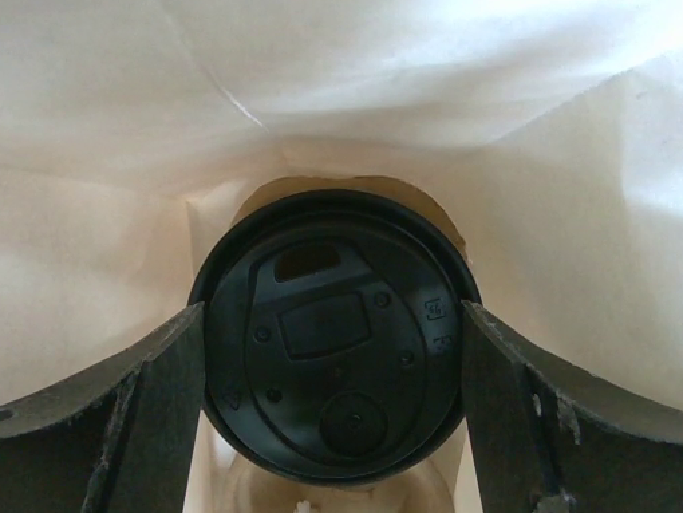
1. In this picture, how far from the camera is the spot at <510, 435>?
Approximately 10.5 cm.
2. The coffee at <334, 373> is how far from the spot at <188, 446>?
Approximately 4.5 cm.
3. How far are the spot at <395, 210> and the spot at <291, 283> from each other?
Approximately 3.7 cm.
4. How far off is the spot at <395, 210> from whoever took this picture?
Approximately 15.4 cm.
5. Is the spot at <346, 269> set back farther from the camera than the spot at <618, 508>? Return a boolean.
True
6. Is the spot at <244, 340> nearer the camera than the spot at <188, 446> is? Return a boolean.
False
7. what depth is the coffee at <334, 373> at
Approximately 15.1 cm.
